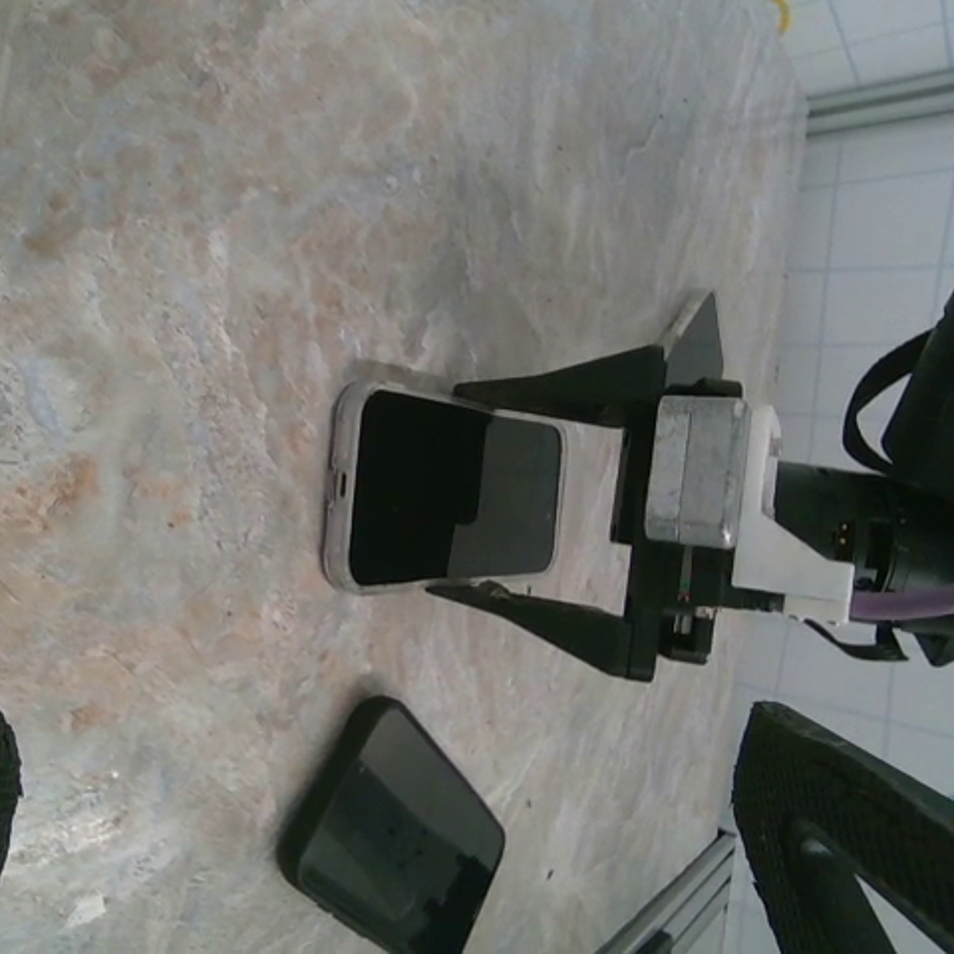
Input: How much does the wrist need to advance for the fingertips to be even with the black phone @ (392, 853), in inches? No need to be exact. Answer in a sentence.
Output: Along the gripper's pointing direction, the black phone @ (392, 853) lies ahead of the fingertips by 5 inches.
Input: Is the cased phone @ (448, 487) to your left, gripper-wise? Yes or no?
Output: No
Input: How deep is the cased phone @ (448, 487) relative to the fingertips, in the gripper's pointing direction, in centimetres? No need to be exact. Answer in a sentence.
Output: Measured along the approach axis, the fingertips are short of the cased phone @ (448, 487) by 20 centimetres.
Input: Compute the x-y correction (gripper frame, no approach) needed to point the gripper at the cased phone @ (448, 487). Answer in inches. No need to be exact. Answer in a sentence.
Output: The sideways and vertical offset from the gripper's axis to the cased phone @ (448, 487) is 1 inch to the right and 3 inches down.
